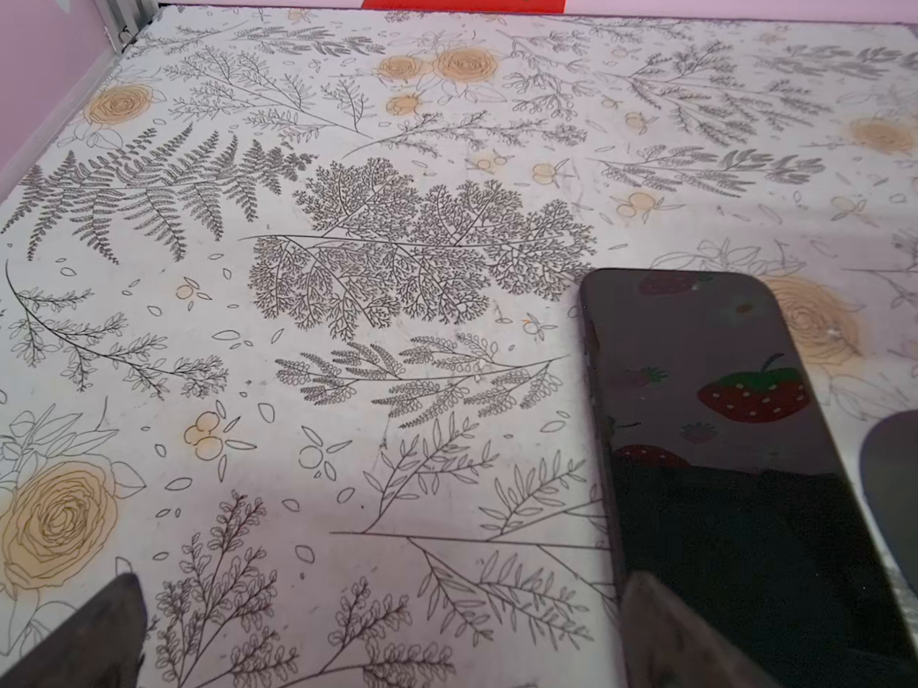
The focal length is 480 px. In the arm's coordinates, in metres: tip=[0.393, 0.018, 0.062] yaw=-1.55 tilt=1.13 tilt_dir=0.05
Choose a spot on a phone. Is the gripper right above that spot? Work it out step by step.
Phone: at (735, 515)
Where the gripper would land: (400, 628)
Gap right in the picture ≈ 0.099 m
Gap up in the picture ≈ 0.025 m
Picture right, in the arm's axes = (cos(yaw), sin(yaw)) = (cos(-1.55), sin(-1.55)) = (0.021, -1.000)
Picture up, in the arm's axes = (-sin(yaw), cos(yaw)) = (1.000, 0.021)
Move = gap right × picture right + gap up × picture up = 0.099 × (0.021, -1.000) + 0.025 × (1.000, 0.021) = (0.027, -0.098) m
Target = tip + move = (0.393, 0.018) + (0.027, -0.098) = (0.420, -0.080) m
Length of the move = √(0.027² + (-0.098)²) = 0.102 m
Lined up (within 0.02 m)? 0.102 ≥ 0.02, so no
